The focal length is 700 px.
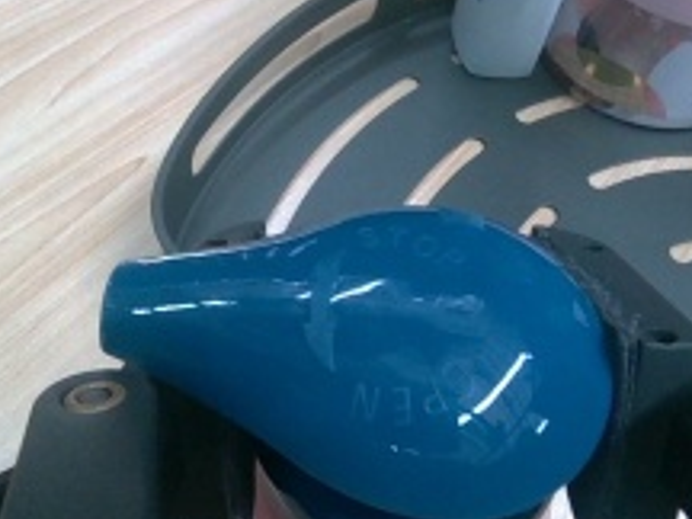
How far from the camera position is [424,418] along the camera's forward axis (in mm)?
71

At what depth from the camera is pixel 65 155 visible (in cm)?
25.8

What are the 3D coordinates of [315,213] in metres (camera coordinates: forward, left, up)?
(0.252, 0.011, 0.017)

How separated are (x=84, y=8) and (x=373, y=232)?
274mm

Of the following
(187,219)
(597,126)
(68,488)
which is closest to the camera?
(68,488)

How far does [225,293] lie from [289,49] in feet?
0.746

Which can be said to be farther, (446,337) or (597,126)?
(597,126)

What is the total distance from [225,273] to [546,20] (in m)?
0.231

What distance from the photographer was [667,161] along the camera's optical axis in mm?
280

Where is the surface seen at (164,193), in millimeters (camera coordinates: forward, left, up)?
(206, 54, 20)

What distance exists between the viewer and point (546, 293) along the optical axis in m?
0.078

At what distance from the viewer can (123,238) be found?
0.241 m

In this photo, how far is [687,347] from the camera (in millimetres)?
76

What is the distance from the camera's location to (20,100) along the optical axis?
10.66 inches

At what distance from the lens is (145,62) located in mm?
288

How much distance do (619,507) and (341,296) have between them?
0.138 feet

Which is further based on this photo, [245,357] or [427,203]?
[427,203]
